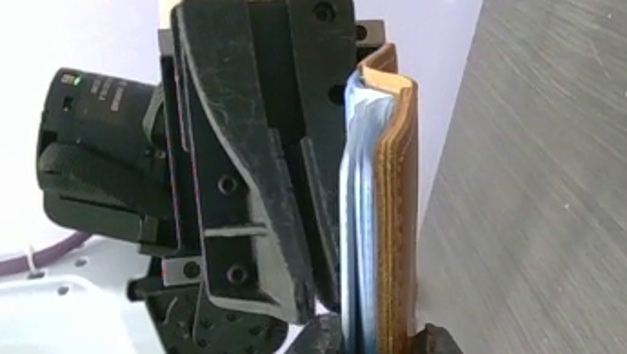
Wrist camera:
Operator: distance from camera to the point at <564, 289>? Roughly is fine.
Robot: Along the camera's viewing axis, the point at <564, 289> is 40cm out.
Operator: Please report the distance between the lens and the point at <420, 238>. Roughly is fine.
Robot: The range from the camera to the point at <420, 238> is 70cm.
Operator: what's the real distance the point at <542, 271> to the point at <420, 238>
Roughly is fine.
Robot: A string stretched from the point at <542, 271> to the point at <420, 238> would measure 28cm.
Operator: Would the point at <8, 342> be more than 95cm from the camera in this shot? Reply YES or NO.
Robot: NO.
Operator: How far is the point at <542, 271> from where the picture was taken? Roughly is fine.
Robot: The point at <542, 271> appears at a camera distance of 43cm.
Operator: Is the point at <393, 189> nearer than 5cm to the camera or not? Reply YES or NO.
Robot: NO.
